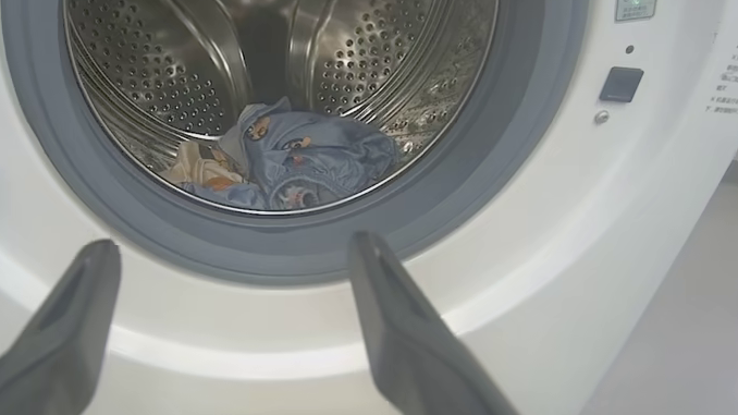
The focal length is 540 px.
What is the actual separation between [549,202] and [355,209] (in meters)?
0.130

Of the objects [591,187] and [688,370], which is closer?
[591,187]

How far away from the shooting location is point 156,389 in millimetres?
375

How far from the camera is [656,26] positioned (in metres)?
0.335

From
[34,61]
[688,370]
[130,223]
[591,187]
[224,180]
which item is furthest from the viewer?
[688,370]

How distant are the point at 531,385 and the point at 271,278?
9.24 inches

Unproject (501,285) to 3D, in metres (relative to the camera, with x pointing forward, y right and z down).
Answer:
(0.417, 0.092, 0.055)

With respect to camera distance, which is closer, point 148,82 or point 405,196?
point 405,196

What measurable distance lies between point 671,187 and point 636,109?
0.059 metres

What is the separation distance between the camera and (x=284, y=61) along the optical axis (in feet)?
1.976

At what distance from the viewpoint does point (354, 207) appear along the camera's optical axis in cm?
40.9

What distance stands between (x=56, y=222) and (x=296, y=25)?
1.247ft

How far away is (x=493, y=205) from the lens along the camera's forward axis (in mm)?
383

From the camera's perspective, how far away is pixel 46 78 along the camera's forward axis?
0.249m

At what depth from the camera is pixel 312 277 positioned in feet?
1.246

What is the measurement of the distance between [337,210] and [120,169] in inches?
6.61

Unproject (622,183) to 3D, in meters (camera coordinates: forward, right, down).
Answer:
(0.386, 0.162, -0.017)

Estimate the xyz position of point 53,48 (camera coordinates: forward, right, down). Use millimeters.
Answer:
(242, -162, -82)

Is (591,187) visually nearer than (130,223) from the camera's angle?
No

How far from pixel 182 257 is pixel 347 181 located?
197 millimetres

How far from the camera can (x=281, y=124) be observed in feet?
1.647

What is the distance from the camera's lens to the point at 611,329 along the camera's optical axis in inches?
17.85

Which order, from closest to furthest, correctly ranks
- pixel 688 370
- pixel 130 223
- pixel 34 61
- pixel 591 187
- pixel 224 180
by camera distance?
pixel 34 61, pixel 130 223, pixel 591 187, pixel 224 180, pixel 688 370
